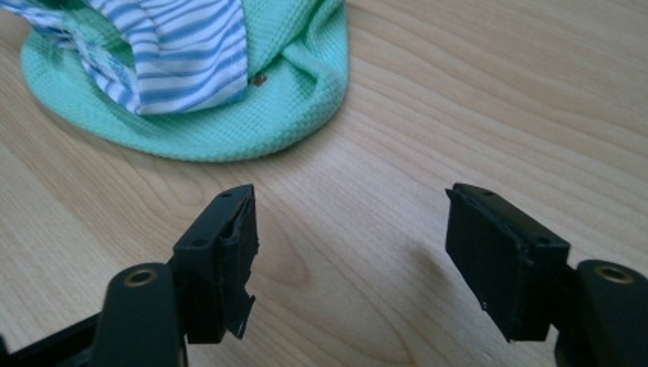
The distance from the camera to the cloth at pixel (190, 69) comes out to fourteen centimetres.
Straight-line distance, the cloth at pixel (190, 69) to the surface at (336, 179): eight centimetres.
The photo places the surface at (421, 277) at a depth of eleven centimetres.
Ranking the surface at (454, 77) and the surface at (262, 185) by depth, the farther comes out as the surface at (454, 77).
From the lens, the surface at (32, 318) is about eleven centimetres away.
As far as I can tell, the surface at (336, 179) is thirteen centimetres from the camera.
